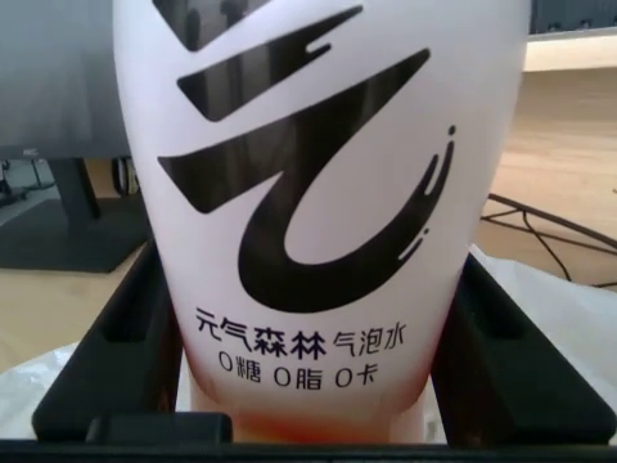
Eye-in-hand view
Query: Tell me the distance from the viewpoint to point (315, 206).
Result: Approx. 6.1 centimeters.
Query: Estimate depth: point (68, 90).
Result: Approx. 41.8 centimeters.
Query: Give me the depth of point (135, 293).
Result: Approx. 8.8 centimeters.
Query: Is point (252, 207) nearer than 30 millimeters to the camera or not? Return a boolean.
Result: False
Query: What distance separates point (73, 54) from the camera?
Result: Approx. 40.9 centimeters.
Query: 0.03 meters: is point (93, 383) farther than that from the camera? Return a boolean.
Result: True
